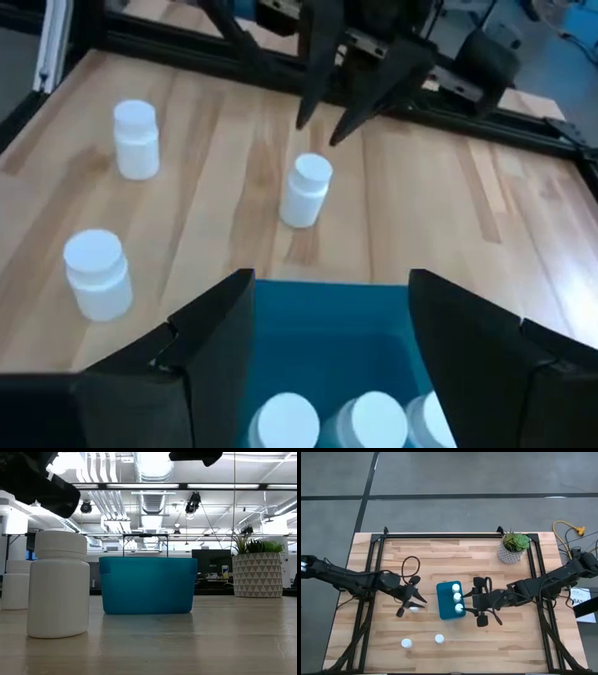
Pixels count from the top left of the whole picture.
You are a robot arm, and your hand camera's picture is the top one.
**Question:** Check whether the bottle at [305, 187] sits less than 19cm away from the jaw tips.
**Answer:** No

